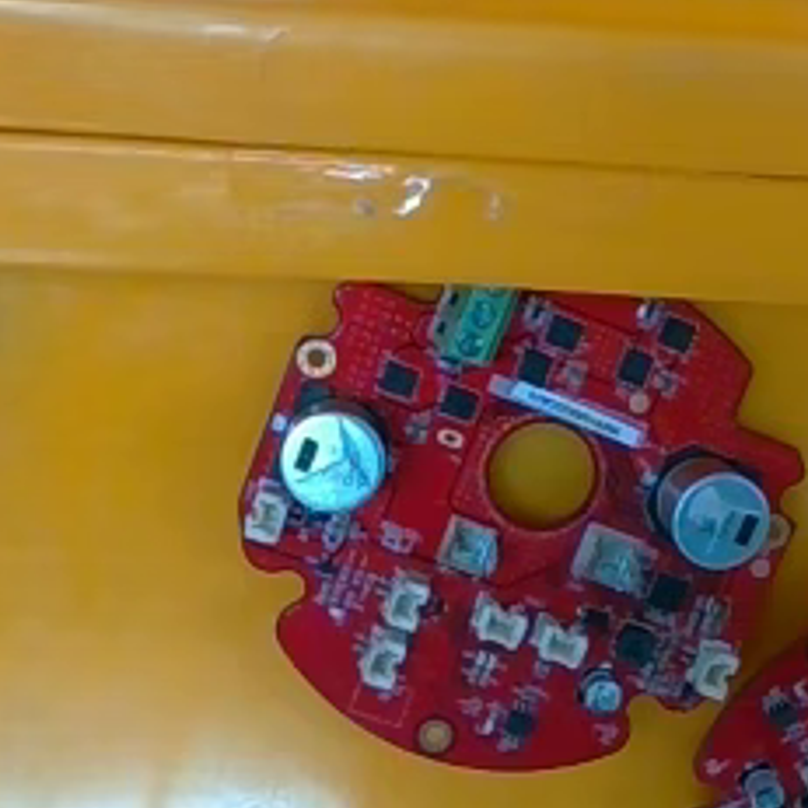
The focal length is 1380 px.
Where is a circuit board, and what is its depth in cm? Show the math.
Position in the image: (379, 463)
Endpoints: (241, 510), (782, 549)
Span in the image = √((782 - 241)² + (549 - 510)²) = 542 px
Actual span ≈ 9.3 cm
Distance from the camera = focal length · actual span / span in the image = 1380 · 9.3 / 542 = 23.7 cm
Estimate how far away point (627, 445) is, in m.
0.23
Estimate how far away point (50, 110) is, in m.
0.15
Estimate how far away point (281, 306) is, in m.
0.22
